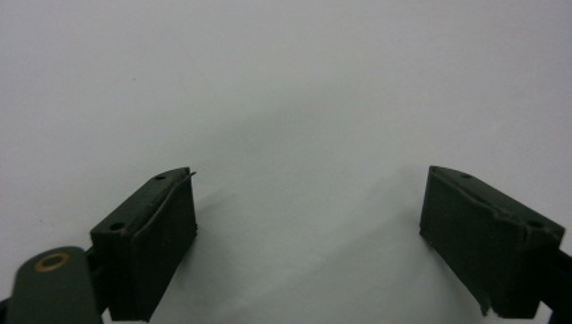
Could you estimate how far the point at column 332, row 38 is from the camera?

Roughly 15.1 centimetres

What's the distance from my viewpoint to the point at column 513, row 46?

Roughly 15.1 centimetres

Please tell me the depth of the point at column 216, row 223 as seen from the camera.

Roughly 10.1 centimetres

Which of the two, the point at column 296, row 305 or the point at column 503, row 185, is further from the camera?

The point at column 503, row 185

